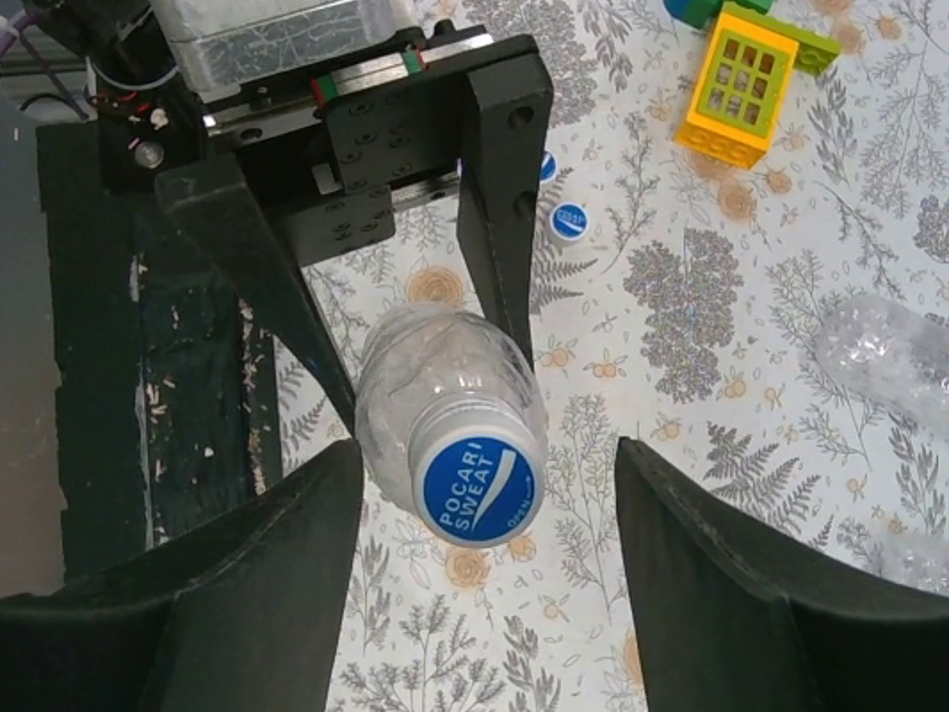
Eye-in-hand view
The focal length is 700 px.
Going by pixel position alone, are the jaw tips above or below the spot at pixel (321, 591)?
above

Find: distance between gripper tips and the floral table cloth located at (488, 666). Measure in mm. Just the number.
358

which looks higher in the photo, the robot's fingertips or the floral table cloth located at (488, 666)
the robot's fingertips

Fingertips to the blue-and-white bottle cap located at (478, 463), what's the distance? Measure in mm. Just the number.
5

